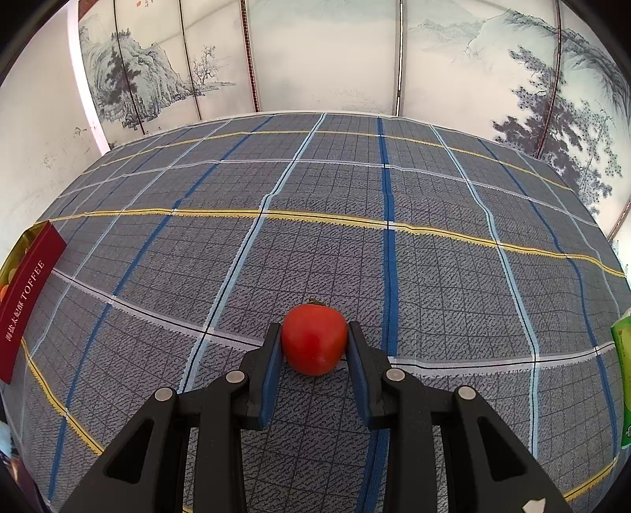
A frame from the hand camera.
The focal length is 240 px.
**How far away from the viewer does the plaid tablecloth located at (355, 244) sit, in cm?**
approximately 17.2 cm

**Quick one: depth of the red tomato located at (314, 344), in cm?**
approximately 10.1 cm

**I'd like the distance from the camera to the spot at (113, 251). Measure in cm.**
approximately 18.8 cm

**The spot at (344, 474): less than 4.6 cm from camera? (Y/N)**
N

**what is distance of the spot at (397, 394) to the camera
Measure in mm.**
approximately 70 mm

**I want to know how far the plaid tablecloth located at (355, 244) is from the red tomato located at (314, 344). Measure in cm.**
approximately 9.2 cm

